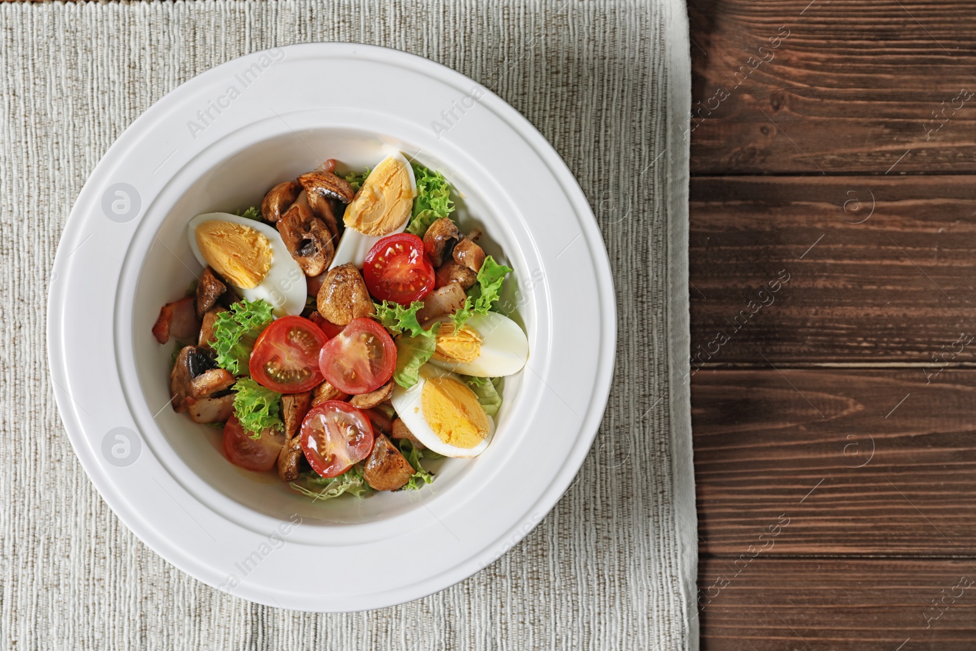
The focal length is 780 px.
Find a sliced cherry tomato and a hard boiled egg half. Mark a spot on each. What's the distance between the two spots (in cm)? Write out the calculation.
Sliced cherry tomato: pixel (288, 356), depth ≈ 35.6 cm
Hard boiled egg half: pixel (250, 260), depth ≈ 36.7 cm
Gap in the image plane ≈ 4.9 cm
Depth gap = 36.7 - 35.6 = 1.1 cm
Straight-line distance = sqrt(gap in the image plane^2 + depth gap^2) = sqrt(4.9^2 + 1.1^2) = 5.0 cm
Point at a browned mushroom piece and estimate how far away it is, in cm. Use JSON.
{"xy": [307, 239], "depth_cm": 37.1}
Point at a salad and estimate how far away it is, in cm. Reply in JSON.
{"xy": [343, 331], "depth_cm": 35.1}
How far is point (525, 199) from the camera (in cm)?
33.6
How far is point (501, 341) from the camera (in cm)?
35.4
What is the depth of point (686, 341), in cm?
44.2
